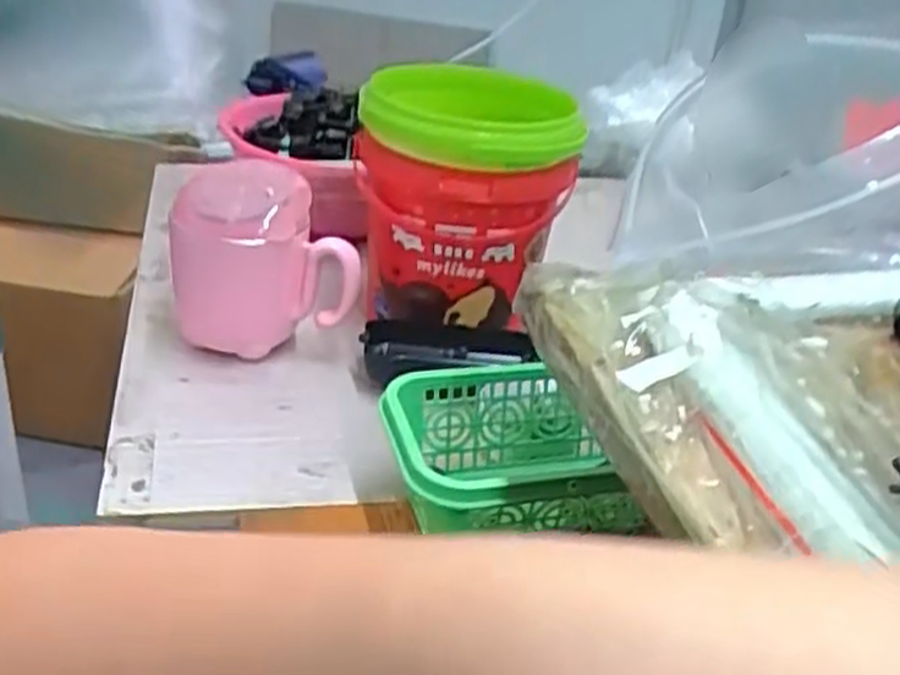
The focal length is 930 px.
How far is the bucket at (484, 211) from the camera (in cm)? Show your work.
Opposite edges: (471, 66), (471, 327)
Physical size ≈ 16.2 cm
Size in the image = 327 − 66 = 261 px
Distance from the camera = focal length × physical size ÷ size in the image = 930 × 16.2 ÷ 261 = 57.7 cm
